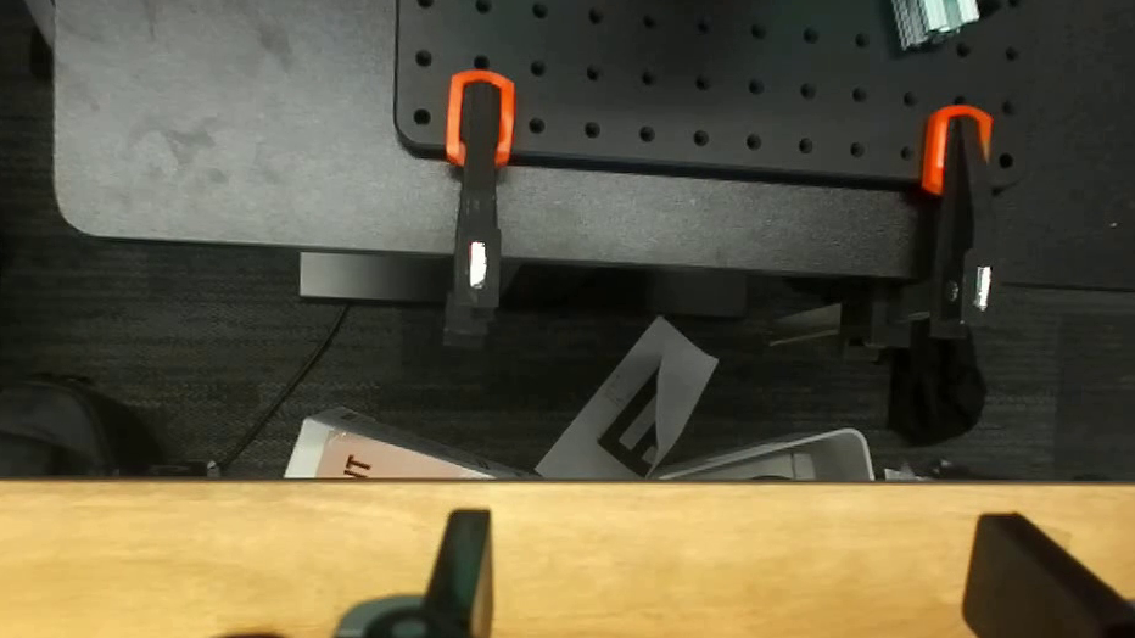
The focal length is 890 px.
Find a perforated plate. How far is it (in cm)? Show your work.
Location: (700, 84)
Endpoints: (396, 90), (1021, 90)
Span in the image = 1021 − 396 = 625 px
Actual span ≈ 35.4 cm
Depth = focal length × actual span ÷ span in the image = 890 × 35.4 ÷ 625 = 50.4 cm
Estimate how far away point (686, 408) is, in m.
1.294
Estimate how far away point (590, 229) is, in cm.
49.3
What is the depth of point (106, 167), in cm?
46.2
